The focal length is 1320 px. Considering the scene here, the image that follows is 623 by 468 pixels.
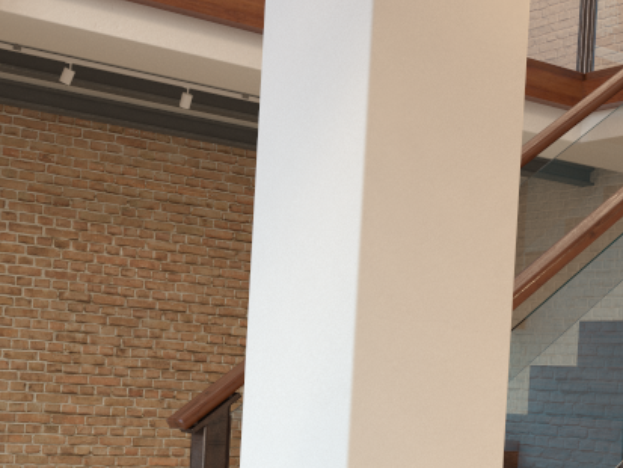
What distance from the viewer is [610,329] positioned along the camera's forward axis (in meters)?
3.91

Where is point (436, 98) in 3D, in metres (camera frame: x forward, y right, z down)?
(2.96, 0.28, -0.29)

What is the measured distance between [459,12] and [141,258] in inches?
285

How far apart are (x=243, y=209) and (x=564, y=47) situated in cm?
310

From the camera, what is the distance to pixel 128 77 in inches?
328

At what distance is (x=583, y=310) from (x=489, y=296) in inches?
37.0

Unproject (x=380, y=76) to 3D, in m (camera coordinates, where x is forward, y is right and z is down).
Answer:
(2.88, 0.15, -0.33)

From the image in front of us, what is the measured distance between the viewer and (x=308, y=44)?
10.1 feet

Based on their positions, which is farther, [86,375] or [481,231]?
[86,375]

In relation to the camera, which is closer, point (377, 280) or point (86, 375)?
point (377, 280)

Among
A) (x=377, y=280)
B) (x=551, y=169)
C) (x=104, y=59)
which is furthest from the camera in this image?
(x=104, y=59)

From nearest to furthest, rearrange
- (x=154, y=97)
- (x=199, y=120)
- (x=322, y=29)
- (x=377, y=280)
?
(x=377, y=280) < (x=322, y=29) < (x=154, y=97) < (x=199, y=120)

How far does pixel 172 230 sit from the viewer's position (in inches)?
401

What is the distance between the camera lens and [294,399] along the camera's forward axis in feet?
9.70

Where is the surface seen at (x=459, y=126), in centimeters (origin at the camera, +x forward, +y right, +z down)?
(299, 33, -24)

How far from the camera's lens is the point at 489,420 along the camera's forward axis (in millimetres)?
2987

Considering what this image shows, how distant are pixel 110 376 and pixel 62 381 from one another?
378 millimetres

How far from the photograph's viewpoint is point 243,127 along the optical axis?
976 centimetres

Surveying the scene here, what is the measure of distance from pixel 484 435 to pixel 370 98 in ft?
2.62

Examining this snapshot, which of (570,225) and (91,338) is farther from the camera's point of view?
(91,338)

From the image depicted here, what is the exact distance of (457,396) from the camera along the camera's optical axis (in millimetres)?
2938

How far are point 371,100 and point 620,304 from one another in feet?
4.73

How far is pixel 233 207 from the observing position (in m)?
10.5
